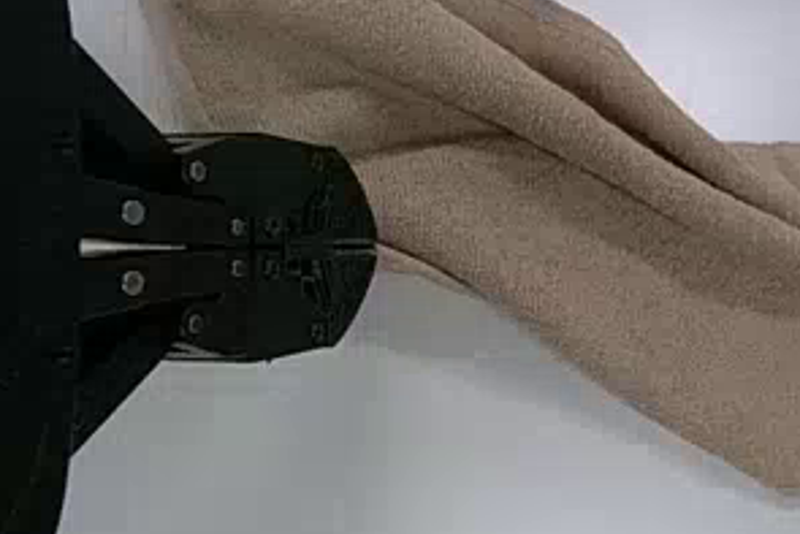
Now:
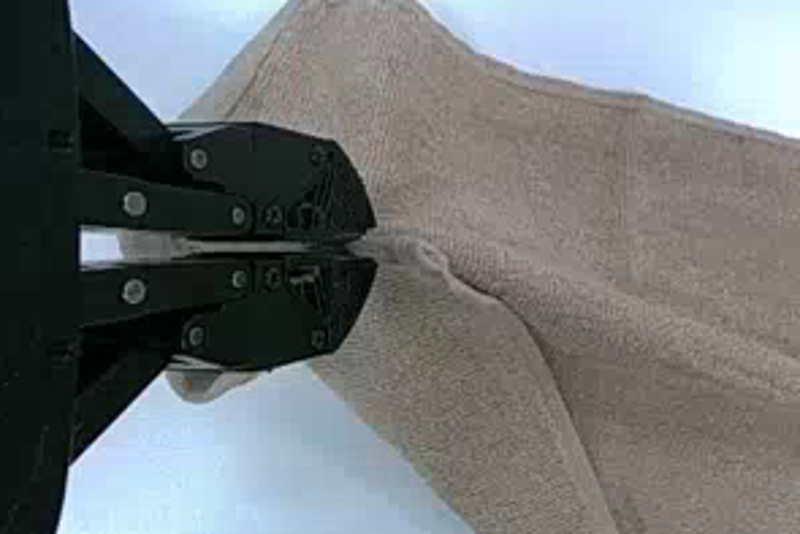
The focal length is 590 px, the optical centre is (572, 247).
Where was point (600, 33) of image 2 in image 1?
out of view
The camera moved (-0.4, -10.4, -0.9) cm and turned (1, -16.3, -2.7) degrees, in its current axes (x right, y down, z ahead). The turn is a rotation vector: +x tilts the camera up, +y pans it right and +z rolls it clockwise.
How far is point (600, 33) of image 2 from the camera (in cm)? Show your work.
Same point in image 1: out of view, so can't triangulate
Depth by eye: about 30.8 cm
